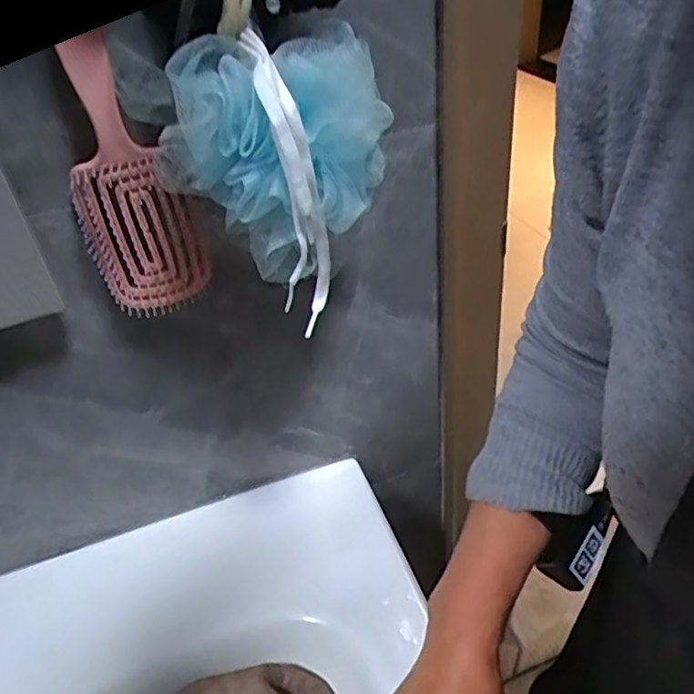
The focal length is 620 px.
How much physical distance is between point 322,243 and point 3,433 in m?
0.331

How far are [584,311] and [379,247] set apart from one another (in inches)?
8.82

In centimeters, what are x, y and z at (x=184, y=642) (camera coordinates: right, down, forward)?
(-14.3, 25.9, 54.0)

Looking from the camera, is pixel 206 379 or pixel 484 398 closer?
pixel 206 379

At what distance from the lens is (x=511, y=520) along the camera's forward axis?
40.8 centimetres

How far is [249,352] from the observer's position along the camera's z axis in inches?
21.48

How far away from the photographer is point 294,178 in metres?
0.335

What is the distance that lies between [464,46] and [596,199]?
0.241 metres

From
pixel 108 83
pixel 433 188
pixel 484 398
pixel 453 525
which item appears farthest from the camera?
pixel 453 525

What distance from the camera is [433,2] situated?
1.440ft

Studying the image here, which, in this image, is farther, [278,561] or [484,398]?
[484,398]

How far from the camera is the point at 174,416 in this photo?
0.561m

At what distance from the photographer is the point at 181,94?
321 millimetres

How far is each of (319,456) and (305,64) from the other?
42.2 cm

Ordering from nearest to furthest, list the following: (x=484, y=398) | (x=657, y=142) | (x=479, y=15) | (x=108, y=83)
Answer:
(x=657, y=142)
(x=108, y=83)
(x=479, y=15)
(x=484, y=398)

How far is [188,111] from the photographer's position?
1.072 ft

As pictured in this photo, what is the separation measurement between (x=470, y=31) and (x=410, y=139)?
0.089 meters

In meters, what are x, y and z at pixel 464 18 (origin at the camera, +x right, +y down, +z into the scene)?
(0.084, -0.235, 0.441)

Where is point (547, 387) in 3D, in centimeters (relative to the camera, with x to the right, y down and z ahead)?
(13.7, 2.8, 42.2)

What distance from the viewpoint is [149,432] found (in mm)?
564

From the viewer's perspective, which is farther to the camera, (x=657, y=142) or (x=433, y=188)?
(x=433, y=188)

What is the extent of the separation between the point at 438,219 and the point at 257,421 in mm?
259

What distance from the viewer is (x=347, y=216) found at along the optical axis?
0.365m
